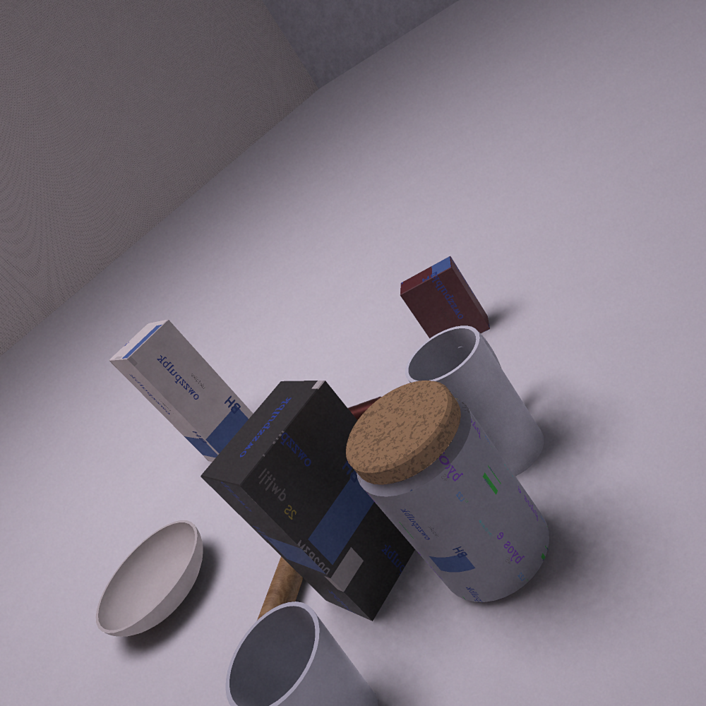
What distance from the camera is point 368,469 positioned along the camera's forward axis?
372mm

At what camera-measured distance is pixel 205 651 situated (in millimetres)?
553

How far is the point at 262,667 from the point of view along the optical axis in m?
0.41

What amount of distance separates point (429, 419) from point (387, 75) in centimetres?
300.9

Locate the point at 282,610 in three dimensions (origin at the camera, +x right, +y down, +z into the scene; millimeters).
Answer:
(-46, 170, 410)

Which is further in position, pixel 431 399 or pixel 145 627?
pixel 145 627

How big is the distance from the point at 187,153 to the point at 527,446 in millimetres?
4248

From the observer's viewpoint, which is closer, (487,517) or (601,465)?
(487,517)

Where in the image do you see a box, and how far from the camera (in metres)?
(182, 387), 0.762 metres

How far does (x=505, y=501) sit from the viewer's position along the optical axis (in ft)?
1.29

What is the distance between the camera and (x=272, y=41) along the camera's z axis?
4.74m

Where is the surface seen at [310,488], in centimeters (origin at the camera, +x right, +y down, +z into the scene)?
(-3.0, 9.5, 43.7)

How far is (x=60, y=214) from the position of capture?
12.297 feet

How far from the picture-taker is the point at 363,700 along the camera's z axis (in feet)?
1.29

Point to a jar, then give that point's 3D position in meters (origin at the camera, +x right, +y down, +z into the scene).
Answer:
(448, 491), at (0.057, 0.082, 0.368)

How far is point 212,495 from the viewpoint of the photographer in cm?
77.0

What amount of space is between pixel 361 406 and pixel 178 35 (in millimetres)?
4406

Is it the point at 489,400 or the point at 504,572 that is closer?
the point at 504,572

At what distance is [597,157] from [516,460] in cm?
56.4
